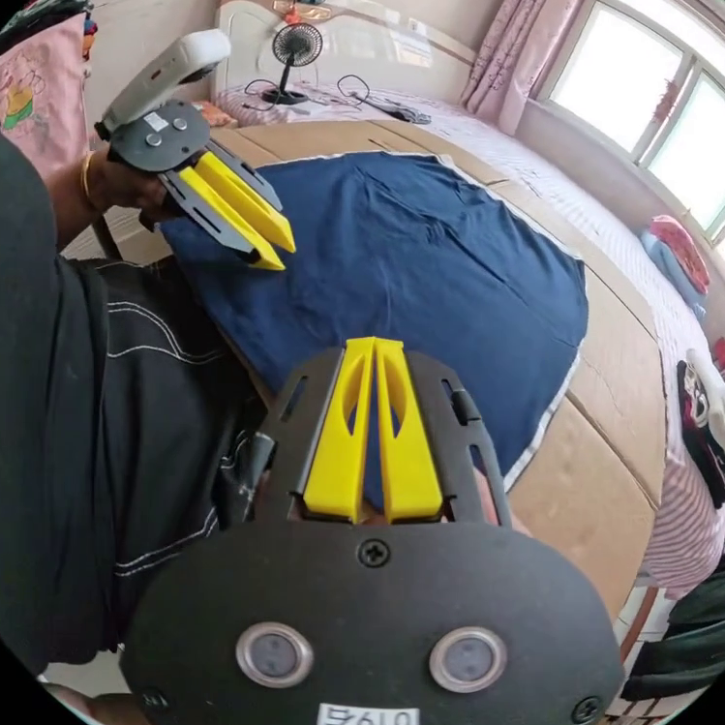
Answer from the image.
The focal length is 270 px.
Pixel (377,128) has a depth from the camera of 893 millimetres.
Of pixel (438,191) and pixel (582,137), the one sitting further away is pixel (582,137).
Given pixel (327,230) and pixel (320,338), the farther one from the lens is pixel (327,230).
